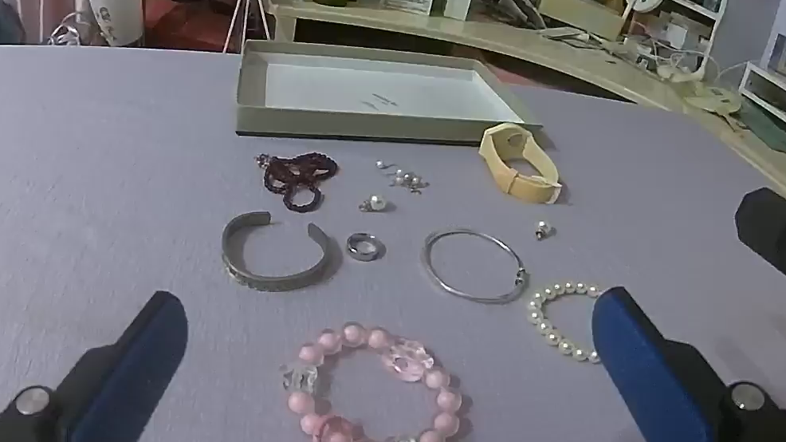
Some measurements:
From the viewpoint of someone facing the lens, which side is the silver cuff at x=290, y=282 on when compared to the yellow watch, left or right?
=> right
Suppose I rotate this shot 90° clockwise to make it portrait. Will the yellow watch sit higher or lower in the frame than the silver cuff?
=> lower
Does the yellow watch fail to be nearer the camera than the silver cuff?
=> yes
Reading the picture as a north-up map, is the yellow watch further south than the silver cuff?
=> no
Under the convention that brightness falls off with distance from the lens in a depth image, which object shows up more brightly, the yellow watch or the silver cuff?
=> the silver cuff
